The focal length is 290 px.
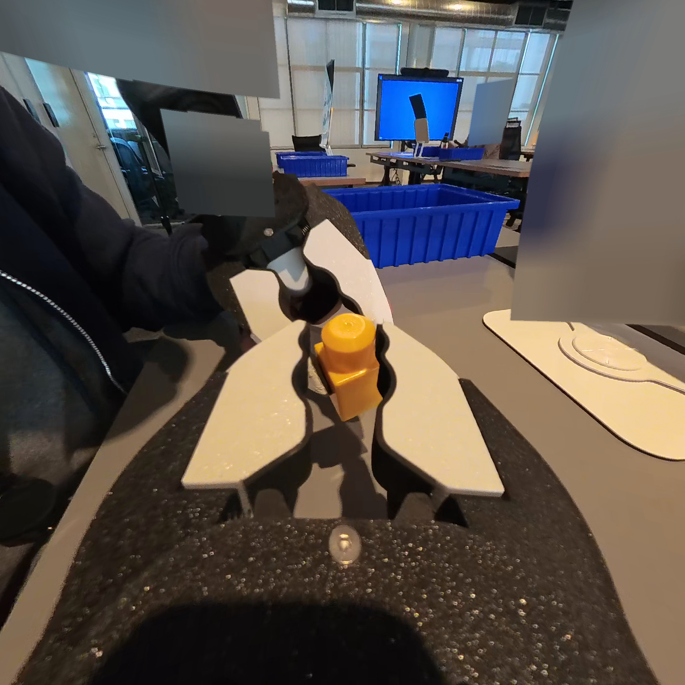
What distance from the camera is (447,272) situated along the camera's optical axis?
52.1cm

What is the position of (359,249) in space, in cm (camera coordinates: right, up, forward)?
(1.0, 5.6, 17.2)

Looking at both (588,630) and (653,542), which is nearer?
(588,630)

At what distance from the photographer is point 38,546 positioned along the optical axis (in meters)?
0.178

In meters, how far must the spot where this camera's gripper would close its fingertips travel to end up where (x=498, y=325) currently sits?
0.299

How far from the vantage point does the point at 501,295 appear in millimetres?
443

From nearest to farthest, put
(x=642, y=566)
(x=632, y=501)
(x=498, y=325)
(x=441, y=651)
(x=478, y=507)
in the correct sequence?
(x=441, y=651), (x=478, y=507), (x=642, y=566), (x=632, y=501), (x=498, y=325)

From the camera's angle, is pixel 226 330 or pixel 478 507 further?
pixel 226 330

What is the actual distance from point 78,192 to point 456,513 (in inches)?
16.17

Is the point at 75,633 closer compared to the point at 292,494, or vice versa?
the point at 75,633

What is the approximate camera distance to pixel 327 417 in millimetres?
252

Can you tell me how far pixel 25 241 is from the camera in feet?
0.701

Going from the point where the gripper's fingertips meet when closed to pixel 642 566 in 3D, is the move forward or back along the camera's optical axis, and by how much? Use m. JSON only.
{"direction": "forward", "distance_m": 0.019}

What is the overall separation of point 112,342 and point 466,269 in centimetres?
53.2

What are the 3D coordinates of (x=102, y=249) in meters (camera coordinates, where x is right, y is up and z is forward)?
(-0.250, 0.097, 0.299)

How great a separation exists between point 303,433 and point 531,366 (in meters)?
0.313

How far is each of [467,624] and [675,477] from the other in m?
0.279

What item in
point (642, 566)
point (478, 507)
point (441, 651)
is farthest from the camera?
point (642, 566)

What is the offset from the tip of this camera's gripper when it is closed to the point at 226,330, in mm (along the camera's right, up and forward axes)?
(-149, 8, 225)

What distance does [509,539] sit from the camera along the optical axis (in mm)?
55

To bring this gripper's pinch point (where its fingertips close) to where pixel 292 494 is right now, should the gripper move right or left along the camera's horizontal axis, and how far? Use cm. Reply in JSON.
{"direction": "left", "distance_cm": 3.5}

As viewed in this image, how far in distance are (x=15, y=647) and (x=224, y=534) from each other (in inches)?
7.80

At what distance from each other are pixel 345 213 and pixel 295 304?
75 mm

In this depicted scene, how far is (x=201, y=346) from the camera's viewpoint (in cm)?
34.0

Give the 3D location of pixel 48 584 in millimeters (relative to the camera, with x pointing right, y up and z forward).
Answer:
(-161, -133, 158)

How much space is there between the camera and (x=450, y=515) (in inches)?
2.48

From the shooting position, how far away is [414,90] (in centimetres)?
467.7
